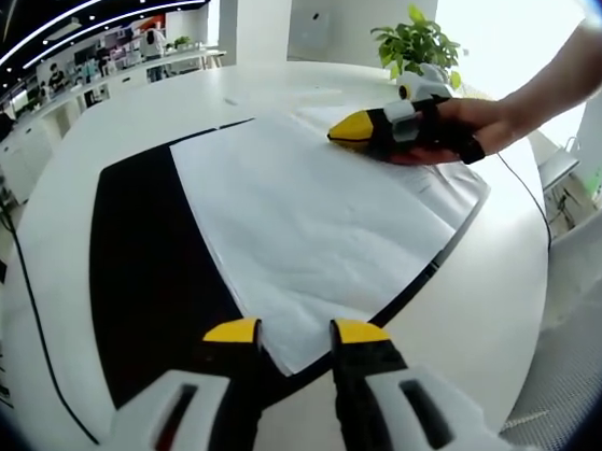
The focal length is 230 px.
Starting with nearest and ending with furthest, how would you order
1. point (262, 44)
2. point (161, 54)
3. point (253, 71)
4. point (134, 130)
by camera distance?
point (134, 130) < point (253, 71) < point (262, 44) < point (161, 54)

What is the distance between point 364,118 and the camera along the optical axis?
219 millimetres

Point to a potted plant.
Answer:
(417,45)

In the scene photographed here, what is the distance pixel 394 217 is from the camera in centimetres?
18.9

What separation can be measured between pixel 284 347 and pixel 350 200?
0.135 m

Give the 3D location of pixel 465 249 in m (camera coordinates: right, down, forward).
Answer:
(0.163, 0.025, 0.181)

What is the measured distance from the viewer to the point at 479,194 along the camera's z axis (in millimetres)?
238

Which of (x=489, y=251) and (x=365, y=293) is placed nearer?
(x=365, y=293)

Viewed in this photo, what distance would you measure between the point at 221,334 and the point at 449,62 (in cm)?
93.9

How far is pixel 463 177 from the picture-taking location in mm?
255

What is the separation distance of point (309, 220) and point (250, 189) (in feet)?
0.211

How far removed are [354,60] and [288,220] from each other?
302.3 cm

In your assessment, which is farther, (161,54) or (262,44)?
(161,54)

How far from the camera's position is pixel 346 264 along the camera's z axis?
0.515 feet

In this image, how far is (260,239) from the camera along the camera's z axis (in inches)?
6.59

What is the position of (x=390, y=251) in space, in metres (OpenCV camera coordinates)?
(0.069, 0.020, 0.166)

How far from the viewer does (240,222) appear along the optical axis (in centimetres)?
17.8

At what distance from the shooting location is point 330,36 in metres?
2.278
